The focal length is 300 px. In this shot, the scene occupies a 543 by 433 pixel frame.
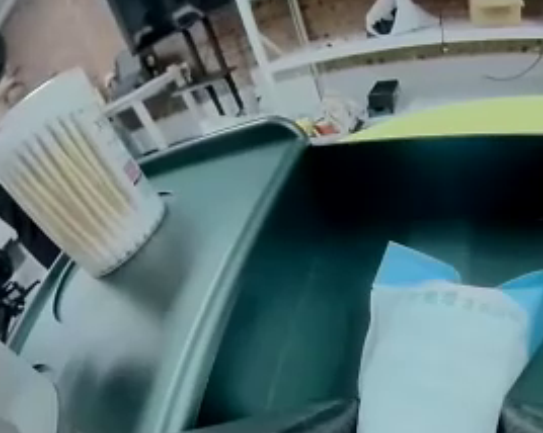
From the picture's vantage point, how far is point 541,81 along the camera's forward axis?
1.50 m

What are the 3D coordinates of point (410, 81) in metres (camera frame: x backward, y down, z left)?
(-2.172, -1.086, -0.972)

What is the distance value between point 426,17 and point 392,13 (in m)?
0.20

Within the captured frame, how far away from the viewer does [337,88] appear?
2.49 m

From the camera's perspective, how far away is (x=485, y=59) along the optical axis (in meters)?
1.75

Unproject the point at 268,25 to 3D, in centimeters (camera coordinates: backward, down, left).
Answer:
(-240.2, -147.3, 13.1)

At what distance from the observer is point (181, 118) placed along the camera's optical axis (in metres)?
3.52

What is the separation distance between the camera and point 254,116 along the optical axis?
205.7cm

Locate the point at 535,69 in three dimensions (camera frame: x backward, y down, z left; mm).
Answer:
(-1560, -1169, -1716)

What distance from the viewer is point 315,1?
214.4 cm

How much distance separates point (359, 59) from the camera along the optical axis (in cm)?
227.4

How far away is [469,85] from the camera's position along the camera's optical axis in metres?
1.79

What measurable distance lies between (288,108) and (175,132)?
1.50 metres

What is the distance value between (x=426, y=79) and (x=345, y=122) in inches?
41.12

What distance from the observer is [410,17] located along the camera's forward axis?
1.44m
